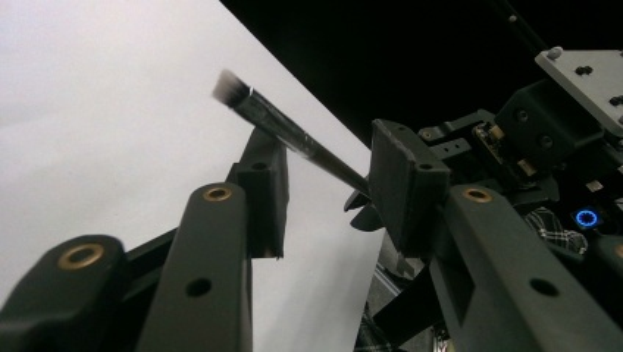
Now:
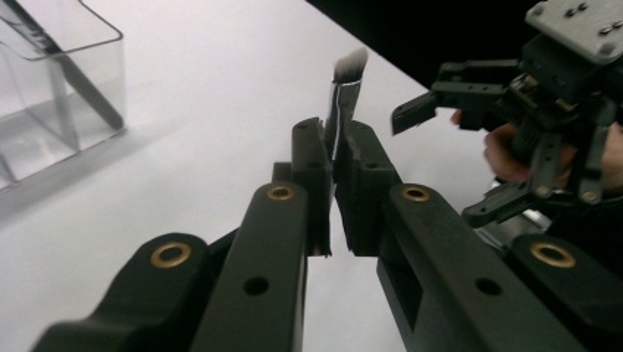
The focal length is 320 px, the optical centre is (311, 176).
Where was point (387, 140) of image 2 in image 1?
[296, 162]
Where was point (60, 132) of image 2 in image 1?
out of view
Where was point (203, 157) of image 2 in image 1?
[67, 160]
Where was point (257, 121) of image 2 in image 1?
[151, 123]
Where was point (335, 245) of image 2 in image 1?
hidden
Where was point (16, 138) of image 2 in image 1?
out of view
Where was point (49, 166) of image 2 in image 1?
out of view
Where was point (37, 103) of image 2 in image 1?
out of view
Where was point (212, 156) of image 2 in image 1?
[81, 159]
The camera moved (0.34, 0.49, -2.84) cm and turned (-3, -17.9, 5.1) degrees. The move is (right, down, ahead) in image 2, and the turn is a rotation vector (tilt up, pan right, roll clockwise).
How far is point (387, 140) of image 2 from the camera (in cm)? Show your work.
Match in image 1: (296, 162)
Lens distortion: small
With the camera's turn undone = (296, 162) rotated by (3, 17.9, -5.1) degrees = (396, 141)
Disparity in x = 396 − 387 = 9 px, too small to triangulate
Estimated depth ≈ 39.1 cm
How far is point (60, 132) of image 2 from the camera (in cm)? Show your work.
Match in image 1: out of view, so can't triangulate
Estimated depth ≈ 20.7 cm
